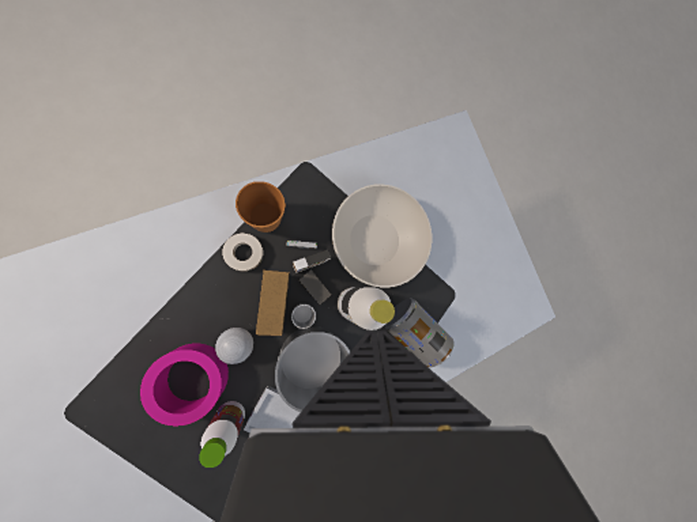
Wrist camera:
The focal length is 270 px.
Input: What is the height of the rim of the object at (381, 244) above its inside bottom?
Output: 0.054 m
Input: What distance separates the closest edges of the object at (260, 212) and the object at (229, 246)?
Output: 0.013 m
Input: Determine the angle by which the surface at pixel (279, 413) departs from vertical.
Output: 90 deg
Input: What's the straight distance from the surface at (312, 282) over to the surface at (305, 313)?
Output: 0.060 m
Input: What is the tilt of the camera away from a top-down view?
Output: 13 deg
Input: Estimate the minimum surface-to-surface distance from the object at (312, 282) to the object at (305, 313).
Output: 0.013 m
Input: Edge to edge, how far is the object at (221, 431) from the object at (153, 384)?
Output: 0.013 m
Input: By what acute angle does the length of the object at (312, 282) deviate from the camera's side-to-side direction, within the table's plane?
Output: 50 deg
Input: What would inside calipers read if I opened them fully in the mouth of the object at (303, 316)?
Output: 0.036 m
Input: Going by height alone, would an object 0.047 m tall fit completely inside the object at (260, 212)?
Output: Yep
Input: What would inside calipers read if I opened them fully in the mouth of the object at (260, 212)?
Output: 0.068 m
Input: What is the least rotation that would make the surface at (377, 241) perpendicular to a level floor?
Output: 90 deg
